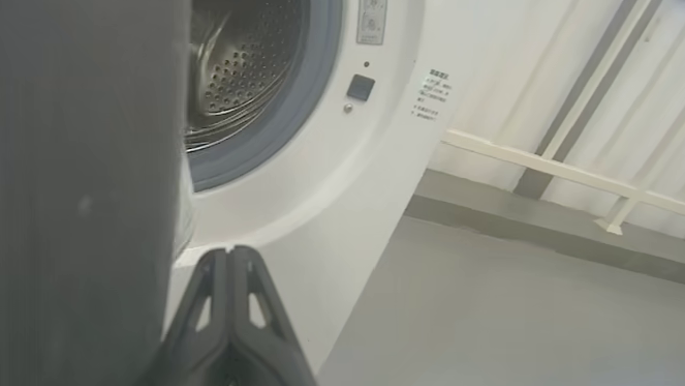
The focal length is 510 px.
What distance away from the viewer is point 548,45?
56.79 inches

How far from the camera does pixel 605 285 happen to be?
1.528m

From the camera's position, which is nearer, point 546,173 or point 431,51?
point 431,51

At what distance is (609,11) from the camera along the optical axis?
4.661 ft

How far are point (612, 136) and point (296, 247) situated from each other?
132.0cm

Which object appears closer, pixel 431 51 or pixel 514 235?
pixel 431 51

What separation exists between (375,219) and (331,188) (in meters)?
0.059

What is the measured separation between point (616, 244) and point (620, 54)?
21.08 inches

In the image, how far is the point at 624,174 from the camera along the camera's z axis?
1644mm

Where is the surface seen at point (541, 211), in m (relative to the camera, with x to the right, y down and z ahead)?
(0.594, 0.055, 1.703)

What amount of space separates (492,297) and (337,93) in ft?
2.885

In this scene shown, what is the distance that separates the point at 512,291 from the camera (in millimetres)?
1298

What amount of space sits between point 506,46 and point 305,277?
1.069 metres

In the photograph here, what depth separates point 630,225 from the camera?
180.0 centimetres

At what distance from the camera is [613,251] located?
1.634 meters

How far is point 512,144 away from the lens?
5.183ft

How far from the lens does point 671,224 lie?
1.817 meters

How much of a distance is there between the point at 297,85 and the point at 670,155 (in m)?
1.475

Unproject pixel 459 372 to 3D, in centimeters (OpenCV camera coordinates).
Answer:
(19.3, 30.6, 94.1)

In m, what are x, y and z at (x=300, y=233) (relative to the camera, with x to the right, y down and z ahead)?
(-0.044, 0.041, 0.520)

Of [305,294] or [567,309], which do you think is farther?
[567,309]
